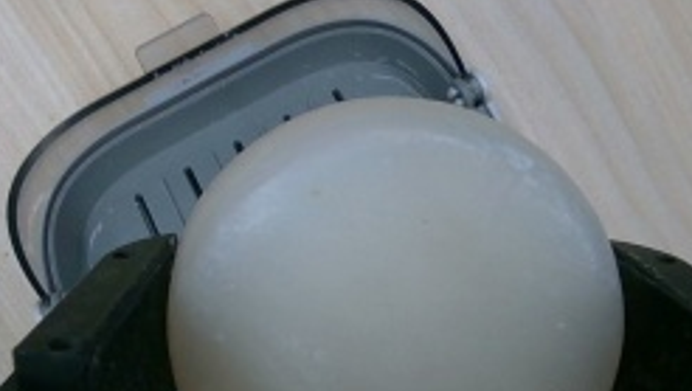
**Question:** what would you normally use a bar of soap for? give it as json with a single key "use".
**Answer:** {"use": "washing hands or body"}

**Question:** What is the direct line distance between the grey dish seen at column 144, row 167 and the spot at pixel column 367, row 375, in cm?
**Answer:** About 13.2 centimetres.

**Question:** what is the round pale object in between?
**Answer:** the two dark gripper jaws

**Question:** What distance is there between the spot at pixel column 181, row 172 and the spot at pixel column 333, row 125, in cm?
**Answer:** About 11.7 centimetres.

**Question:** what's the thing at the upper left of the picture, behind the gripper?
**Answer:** it's a grey slotted dish with a clear lid or rim around it, like a soap dish.

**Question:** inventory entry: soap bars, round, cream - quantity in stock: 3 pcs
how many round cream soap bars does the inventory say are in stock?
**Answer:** the inventory lists 3 pcs in stock.

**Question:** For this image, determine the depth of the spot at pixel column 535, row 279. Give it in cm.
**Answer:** About 8.1 centimetres.

